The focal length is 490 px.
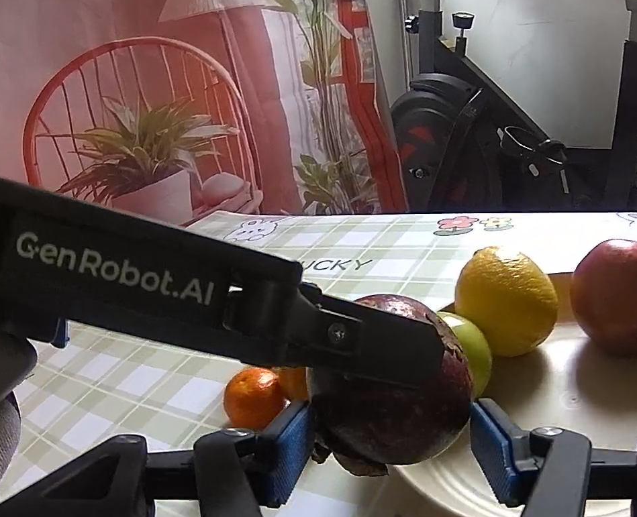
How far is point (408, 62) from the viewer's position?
157.1cm

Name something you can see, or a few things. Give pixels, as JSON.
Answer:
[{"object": "exercise bike", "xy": [495, 132]}]

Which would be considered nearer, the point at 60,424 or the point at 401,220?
the point at 60,424

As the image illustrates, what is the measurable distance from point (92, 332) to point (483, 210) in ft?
3.404

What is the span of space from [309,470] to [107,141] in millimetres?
671

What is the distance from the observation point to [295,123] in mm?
1009

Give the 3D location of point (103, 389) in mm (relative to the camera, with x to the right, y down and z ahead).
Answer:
(-171, 99, 359)

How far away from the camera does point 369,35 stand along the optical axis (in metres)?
1.184

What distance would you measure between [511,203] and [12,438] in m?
1.239

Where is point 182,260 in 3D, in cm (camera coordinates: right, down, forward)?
(-2.2, 0.0, 7.9)

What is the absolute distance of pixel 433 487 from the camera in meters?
0.182

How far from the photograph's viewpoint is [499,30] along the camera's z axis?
1.286 m

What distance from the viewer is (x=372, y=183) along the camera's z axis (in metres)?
1.252

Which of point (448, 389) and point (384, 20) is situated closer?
point (448, 389)

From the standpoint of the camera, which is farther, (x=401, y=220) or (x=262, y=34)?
(x=262, y=34)

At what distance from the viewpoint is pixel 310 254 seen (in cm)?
49.7

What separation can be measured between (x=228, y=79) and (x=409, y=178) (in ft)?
2.336

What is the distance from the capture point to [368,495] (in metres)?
0.209
